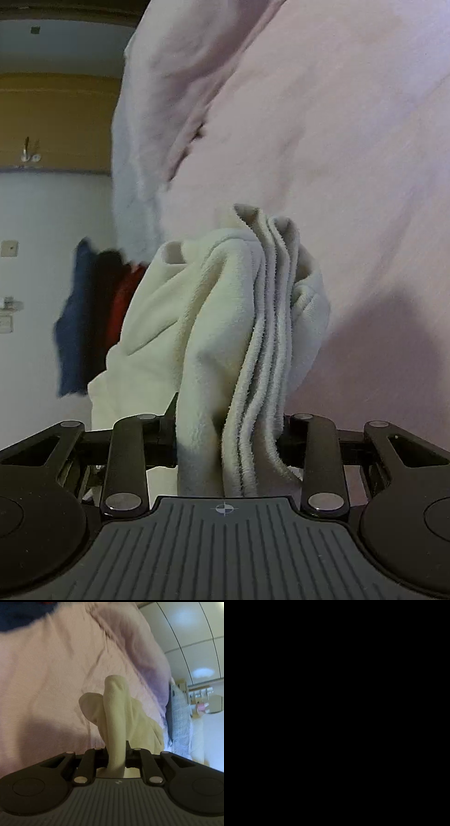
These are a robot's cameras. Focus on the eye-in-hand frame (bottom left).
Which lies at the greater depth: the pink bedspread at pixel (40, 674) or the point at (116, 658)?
The point at (116, 658).
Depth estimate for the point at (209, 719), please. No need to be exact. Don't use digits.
One hundred fifty-five centimetres.
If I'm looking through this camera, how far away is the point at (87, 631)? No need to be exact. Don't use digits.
Thirty-six centimetres.
